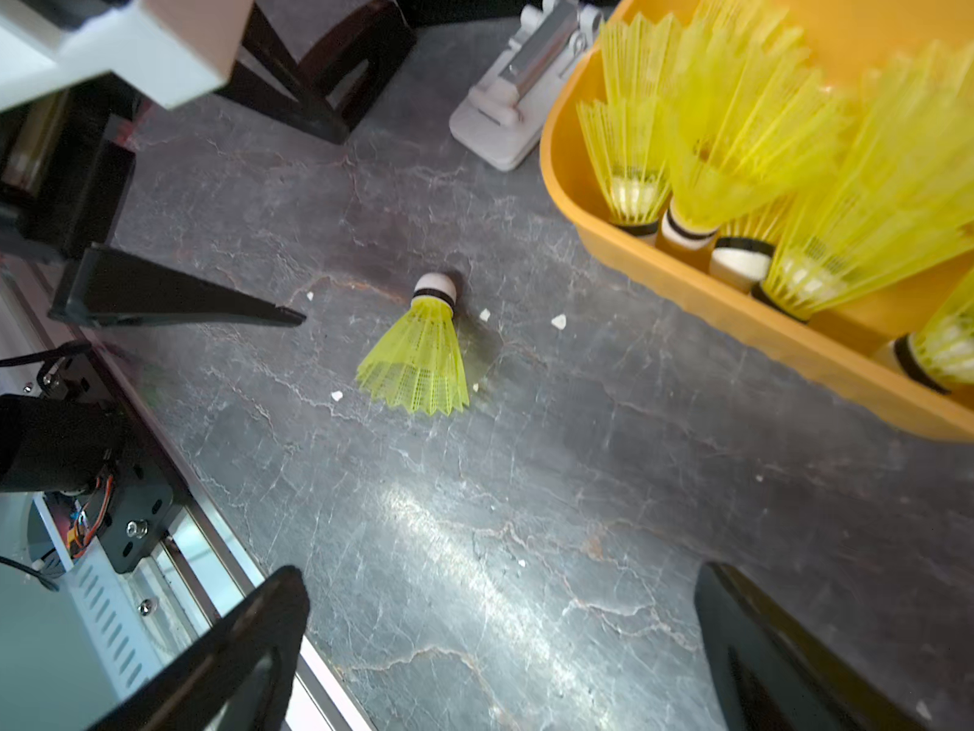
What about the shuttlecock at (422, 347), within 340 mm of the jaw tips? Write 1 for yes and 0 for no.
1

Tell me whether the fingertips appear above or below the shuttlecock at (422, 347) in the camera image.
below

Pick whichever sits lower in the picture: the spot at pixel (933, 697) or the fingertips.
the spot at pixel (933, 697)

